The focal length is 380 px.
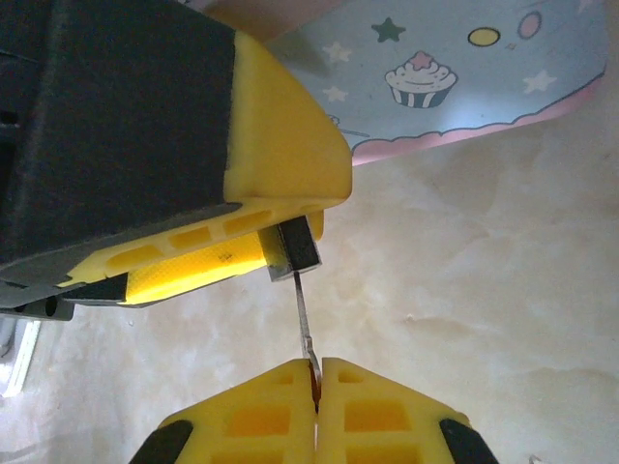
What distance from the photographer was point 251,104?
0.239 feet

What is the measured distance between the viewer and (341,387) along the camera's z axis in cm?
7.6

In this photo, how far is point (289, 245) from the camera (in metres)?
0.093

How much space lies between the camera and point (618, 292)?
96 millimetres

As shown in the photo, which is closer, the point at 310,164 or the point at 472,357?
the point at 310,164

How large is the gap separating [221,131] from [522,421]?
106mm

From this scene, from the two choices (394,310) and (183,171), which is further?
(394,310)

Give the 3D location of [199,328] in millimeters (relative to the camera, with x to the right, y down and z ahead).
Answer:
(-57, 48, 198)

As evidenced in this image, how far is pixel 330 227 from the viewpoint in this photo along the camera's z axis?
0.525 ft

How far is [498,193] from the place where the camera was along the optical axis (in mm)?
120

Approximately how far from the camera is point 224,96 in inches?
2.76

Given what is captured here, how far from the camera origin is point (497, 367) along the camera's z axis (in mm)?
109

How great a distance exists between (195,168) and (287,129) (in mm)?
24

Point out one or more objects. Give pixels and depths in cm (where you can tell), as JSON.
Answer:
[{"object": "key", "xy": [305, 325]}, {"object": "padlock", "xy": [294, 247], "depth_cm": 9.3}]

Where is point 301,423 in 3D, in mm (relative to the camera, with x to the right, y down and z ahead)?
(-1, 31, 63)

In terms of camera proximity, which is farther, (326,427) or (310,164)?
(310,164)

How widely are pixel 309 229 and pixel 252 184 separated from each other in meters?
0.028

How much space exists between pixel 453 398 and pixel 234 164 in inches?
3.75
